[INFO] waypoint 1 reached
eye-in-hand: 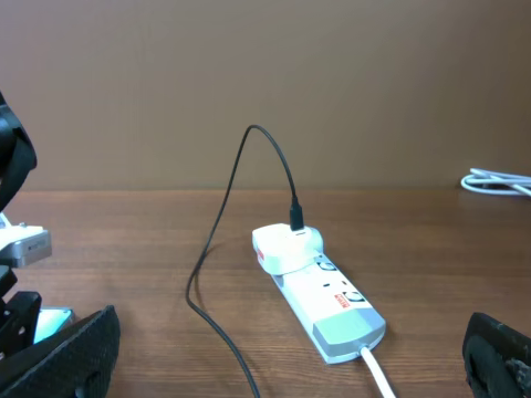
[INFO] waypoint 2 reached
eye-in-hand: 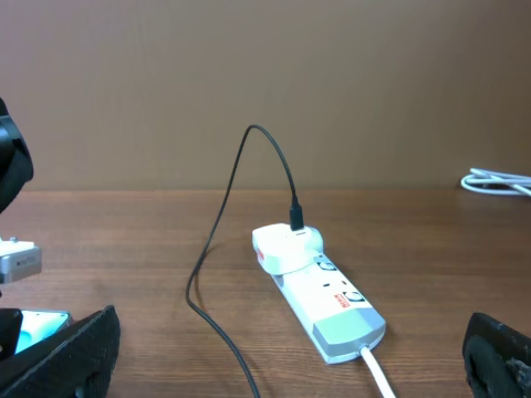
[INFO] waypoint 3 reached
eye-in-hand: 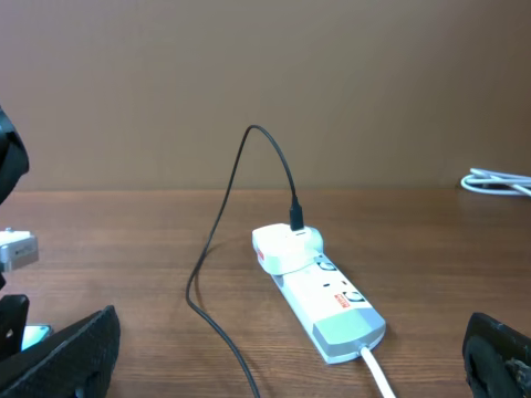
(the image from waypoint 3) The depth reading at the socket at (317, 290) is 36cm.
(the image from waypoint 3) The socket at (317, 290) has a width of 7cm.
